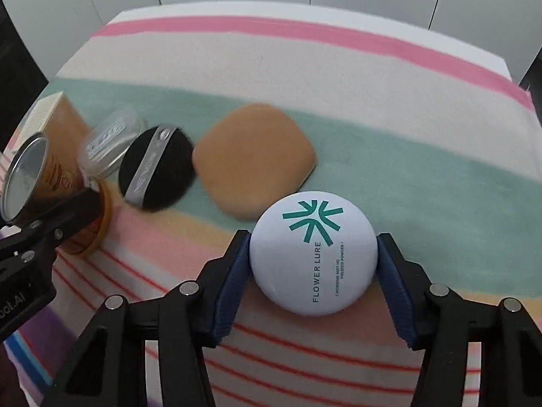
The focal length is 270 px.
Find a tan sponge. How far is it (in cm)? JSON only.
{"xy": [255, 157], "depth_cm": 13.2}
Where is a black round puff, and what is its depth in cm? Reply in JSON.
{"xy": [174, 174], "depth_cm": 13.2}
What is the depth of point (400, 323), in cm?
7.5
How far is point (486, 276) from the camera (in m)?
0.113
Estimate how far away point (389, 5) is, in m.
0.798
